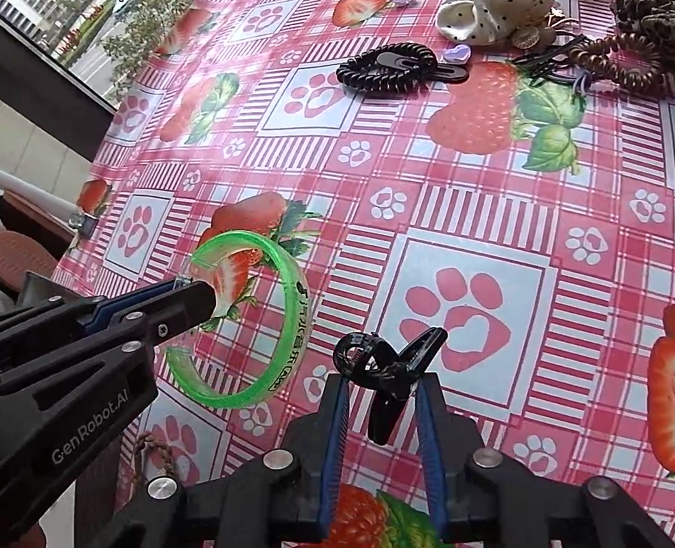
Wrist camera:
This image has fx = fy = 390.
### Distance of the spot at (663, 134) from the lens? I need it in millimetres. Roughly is fine. Answer in a sentence.
The distance from the camera to the spot at (663, 134) is 139 mm.

### is the spot at (100, 499) more distant from the lens than the spot at (504, 169)
yep

### Report the point-to-point distance between the spot at (371, 512) and the spot at (284, 417). I need it in millimetres. Roughly is fine. Answer in a sentence.
The Euclidean distance from the spot at (371, 512) to the spot at (284, 417) measures 62 mm.

### Has the spot at (284, 417) got more than 90 mm of space between it and the camera?
yep

### Report the depth value at the spot at (399, 346). I need it in millimetres. Roughly is fine. Answer in a sentence.
Seen from the camera, the spot at (399, 346) lies at a depth of 165 mm.

### Let me know the depth of the spot at (354, 516). I need it in millimetres. Roughly is fine. Answer in a sentence.
Relative to the camera, the spot at (354, 516) sits at a depth of 147 mm.

### Depth estimate for the spot at (371, 512), please. I need it in millimetres. Roughly is fine. Answer in a sentence.
The spot at (371, 512) lies at roughly 145 mm from the camera.

